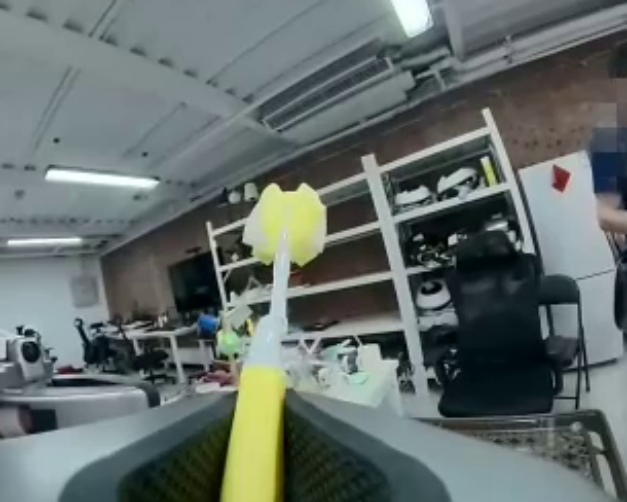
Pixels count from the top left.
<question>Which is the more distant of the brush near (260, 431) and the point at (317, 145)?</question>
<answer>The point at (317, 145)</answer>
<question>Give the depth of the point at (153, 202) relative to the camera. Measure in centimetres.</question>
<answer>421.0 centimetres</answer>
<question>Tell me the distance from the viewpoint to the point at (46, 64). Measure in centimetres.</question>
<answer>134.9 centimetres</answer>
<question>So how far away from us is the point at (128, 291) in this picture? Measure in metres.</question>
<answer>5.017 metres</answer>
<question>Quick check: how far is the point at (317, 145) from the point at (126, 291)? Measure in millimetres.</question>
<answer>4335 millimetres</answer>
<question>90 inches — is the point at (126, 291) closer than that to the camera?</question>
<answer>No</answer>
